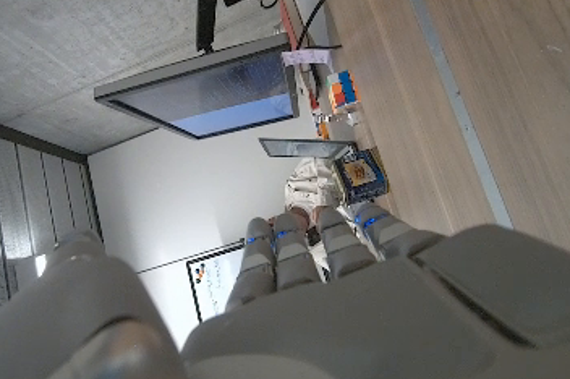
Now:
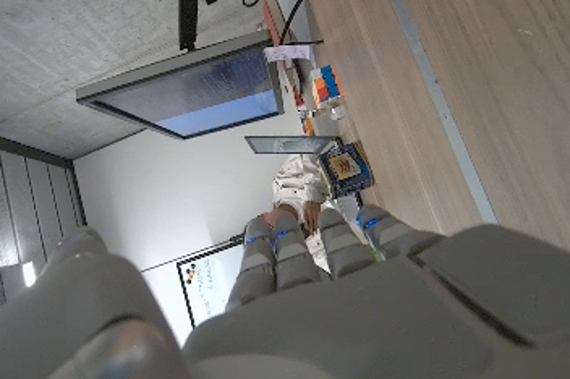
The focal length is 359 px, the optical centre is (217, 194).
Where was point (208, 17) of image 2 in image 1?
[225, 18]
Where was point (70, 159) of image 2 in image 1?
[84, 155]
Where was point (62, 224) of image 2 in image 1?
[75, 220]
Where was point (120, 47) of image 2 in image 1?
[137, 46]
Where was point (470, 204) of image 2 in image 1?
[489, 218]
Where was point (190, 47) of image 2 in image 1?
[207, 49]
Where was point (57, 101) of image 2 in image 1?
[73, 97]
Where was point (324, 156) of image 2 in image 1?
[339, 161]
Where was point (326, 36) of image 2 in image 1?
[344, 41]
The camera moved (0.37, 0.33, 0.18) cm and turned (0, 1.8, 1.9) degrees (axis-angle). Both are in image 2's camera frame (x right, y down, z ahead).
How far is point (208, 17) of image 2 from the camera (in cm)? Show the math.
In image 1: (225, 18)
Lens distortion: small, but non-square pixels can throw off triangulation
Depth ≈ 166.1 cm
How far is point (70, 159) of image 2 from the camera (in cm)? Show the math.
In image 1: (84, 155)
Lens distortion: small
Corrected for the turn = (84, 155) rotated by (0, -1.8, -1.9) degrees = (70, 159)
Disparity in x = 70 − 70 = 0 px, too small to triangulate
Depth ≈ 257.2 cm
